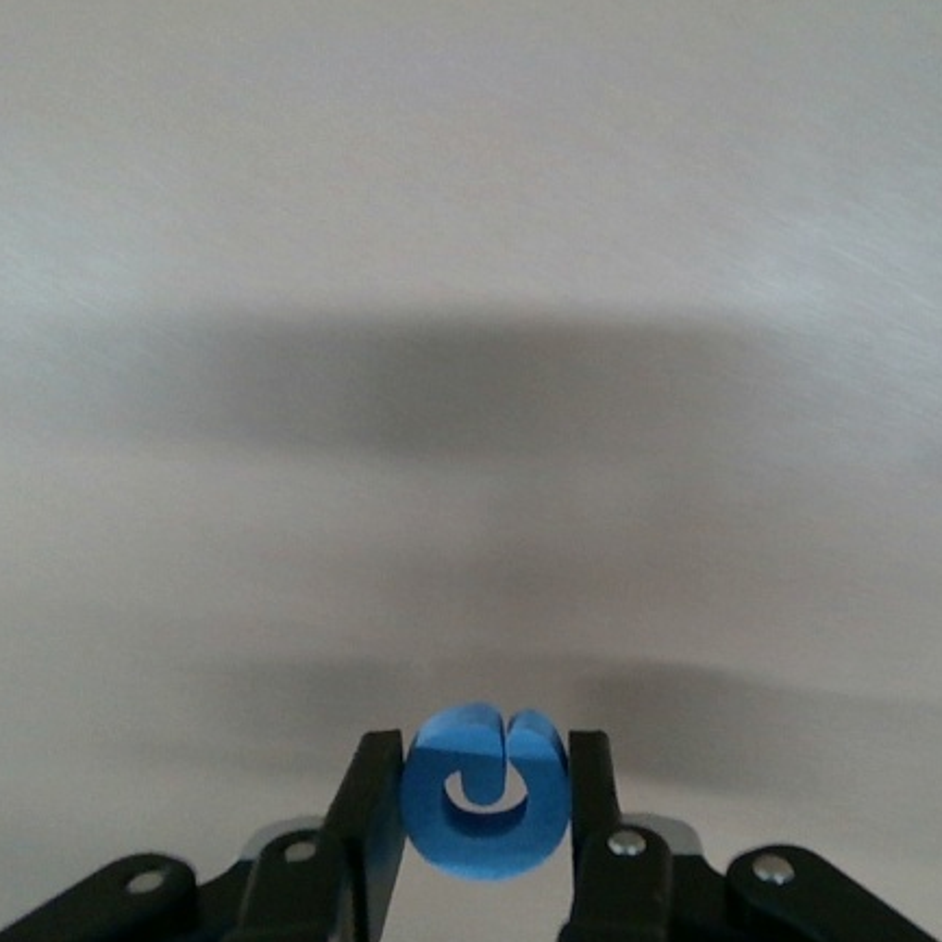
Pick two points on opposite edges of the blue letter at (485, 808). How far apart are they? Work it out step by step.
Real span ≈ 2.9 cm
Opposite edges: (485, 705), (485, 879)
Apparent span = 879 - 705 = 174 px
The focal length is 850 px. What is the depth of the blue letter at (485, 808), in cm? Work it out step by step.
Distance from the camera = focal length · real span / apparent span = 850 · 2.9 / 174 = 14.2 cm
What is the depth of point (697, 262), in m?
0.177
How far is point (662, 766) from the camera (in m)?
0.193
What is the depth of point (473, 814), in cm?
14.9
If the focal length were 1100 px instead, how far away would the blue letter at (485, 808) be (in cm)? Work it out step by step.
Distance from the camera = focal length · real span / apparent span = 1100 · 2.9 / 174 = 18.3 cm
